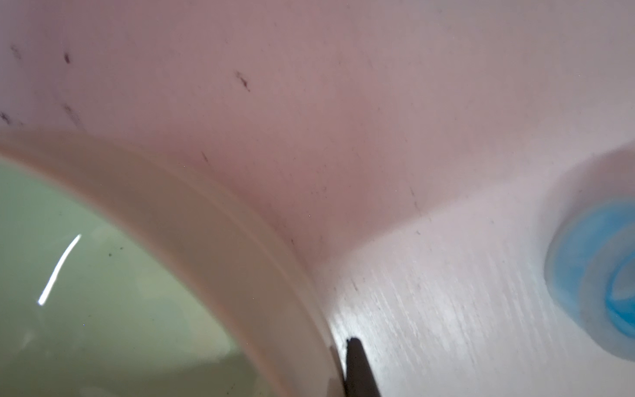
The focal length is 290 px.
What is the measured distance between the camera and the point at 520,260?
0.110m

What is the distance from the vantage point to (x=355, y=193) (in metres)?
0.113

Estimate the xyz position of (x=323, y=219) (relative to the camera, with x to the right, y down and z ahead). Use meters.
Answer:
(0.003, 0.008, 0.118)

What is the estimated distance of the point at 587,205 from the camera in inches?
3.99

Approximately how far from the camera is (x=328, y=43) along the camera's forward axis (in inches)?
3.97

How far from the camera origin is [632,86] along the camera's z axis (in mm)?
90

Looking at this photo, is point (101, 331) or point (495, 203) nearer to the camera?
point (495, 203)

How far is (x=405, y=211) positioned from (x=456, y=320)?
0.050 m

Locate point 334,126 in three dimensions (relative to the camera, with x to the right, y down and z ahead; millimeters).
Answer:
(7, -25, 108)

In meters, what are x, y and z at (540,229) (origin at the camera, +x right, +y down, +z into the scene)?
(0.085, 0.011, 0.106)

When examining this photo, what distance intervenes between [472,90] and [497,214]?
0.145ft

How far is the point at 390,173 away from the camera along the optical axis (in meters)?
0.109

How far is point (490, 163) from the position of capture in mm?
103

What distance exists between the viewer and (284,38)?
4.04 inches

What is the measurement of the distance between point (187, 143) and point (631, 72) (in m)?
0.158

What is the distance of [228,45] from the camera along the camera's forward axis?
106mm

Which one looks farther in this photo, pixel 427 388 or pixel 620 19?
pixel 427 388

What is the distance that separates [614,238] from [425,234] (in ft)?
0.191

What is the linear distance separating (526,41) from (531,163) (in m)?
0.039

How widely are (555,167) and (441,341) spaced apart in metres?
0.078

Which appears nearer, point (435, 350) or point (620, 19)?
point (620, 19)
